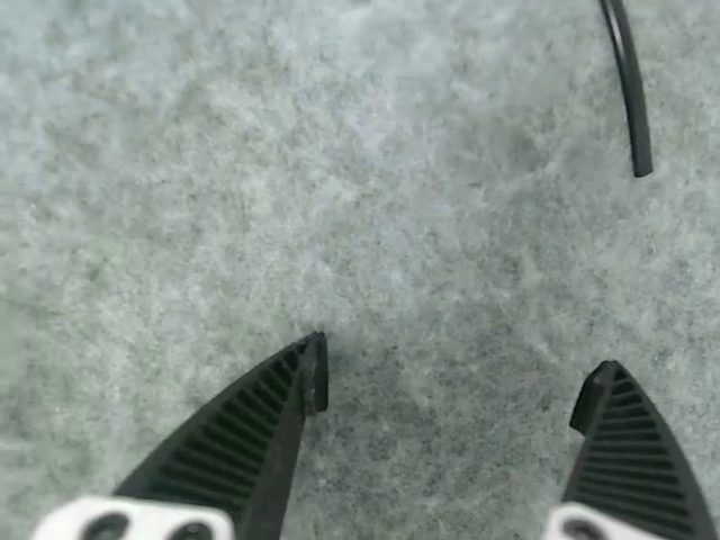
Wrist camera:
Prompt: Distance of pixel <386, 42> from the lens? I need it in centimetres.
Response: Approximately 13.9cm.

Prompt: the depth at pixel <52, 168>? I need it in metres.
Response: About 0.119m.

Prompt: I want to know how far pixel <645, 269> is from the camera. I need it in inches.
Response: I'd say 6.2in.

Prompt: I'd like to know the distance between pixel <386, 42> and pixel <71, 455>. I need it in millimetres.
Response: About 130mm, straight-line.

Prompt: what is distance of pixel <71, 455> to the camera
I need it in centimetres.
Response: 11.9cm from the camera.

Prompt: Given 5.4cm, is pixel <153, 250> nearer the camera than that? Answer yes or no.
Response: No.

